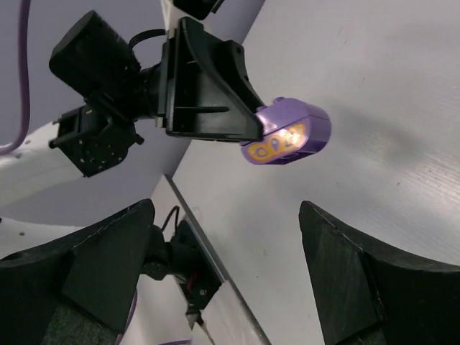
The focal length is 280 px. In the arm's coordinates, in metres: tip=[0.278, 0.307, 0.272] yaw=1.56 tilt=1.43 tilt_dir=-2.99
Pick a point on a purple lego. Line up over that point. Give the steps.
Purple lego: pixel (297, 129)
Going straight down, the gripper lands at: (411, 261)
Offset right in the picture ≈ 0.018 m, after correcting for the viewing angle (in raw pixels, the point is left of the landing spot)
Offset up in the picture ≈ 0.062 m
Picture right, in the arm's axes = (cos(yaw), sin(yaw)) = (cos(1.56), sin(1.56)) = (0.011, 1.000)
Picture up, in the arm's axes = (-sin(yaw), cos(yaw)) = (-1.000, 0.011)
Move = offset right × picture right + offset up × picture up = 0.018 × (0.011, 1.000) + 0.062 × (-1.000, 0.011) = (-0.062, 0.019) m
Target = tip + move = (0.278, 0.307) + (-0.062, 0.019) = (0.216, 0.326) m
Length of the move = √((-0.062)² + 0.019²) = 0.065 m
Lined up before the move (within 0.02 m)? 0.065 ≥ 0.02, so no
